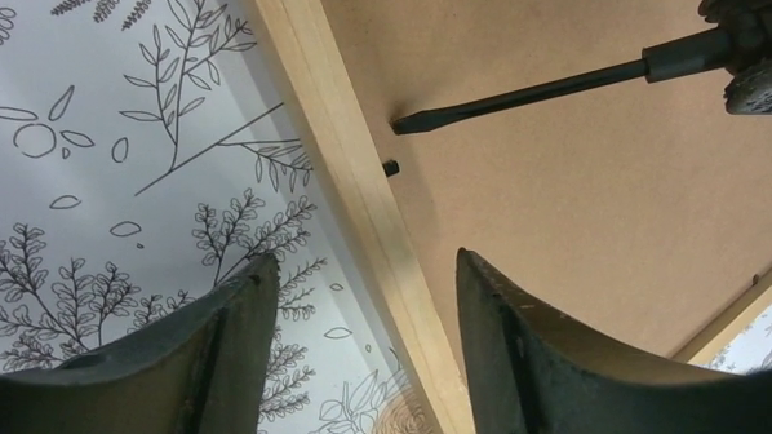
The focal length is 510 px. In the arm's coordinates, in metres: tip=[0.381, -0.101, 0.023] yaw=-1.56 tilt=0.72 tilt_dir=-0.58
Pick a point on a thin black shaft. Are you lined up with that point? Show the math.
Thin black shaft: pixel (425, 120)
Going straight down, the gripper lands at: (353, 257)
Gap right in the image ≈ 0.018 m
Gap up in the image ≈ 0.042 m
Image right, in the arm's axes = (cos(yaw), sin(yaw)) = (cos(-1.56), sin(-1.56)) = (0.011, -1.000)
Image up, in the arm's axes = (-sin(yaw), cos(yaw)) = (1.000, 0.011)
Move = gap right * image right + gap up * image up = 0.018 * (0.011, -1.000) + 0.042 * (1.000, 0.011) = (0.042, -0.018) m
New position = tip + move = (0.381, -0.101) + (0.042, -0.018) = (0.423, -0.119) m
Distance to move = sqrt(0.042^2 + (-0.018)^2) = 0.046 m
Lined up (within 0.02 m)? 0.046 >= 0.02, so no
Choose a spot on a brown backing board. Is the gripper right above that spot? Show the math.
Brown backing board: pixel (620, 199)
Going straight down, the gripper lands at: (353, 257)
Gap right in the image ≈ 0.124 m
Gap up in the image ≈ 0.002 m
Image right, in the arm's axes = (cos(yaw), sin(yaw)) = (cos(-1.56), sin(-1.56)) = (0.011, -1.000)
Image up, in the arm's axes = (-sin(yaw), cos(yaw)) = (1.000, 0.011)
Move = gap right * image right + gap up * image up = 0.124 * (0.011, -1.000) + 0.002 * (1.000, 0.011) = (0.003, -0.124) m
New position = tip + move = (0.381, -0.101) + (0.003, -0.124) = (0.384, -0.225) m
Distance to move = sqrt(0.003^2 + (-0.124)^2) = 0.124 m
Lined up (within 0.02 m)? 0.124 >= 0.02, so no
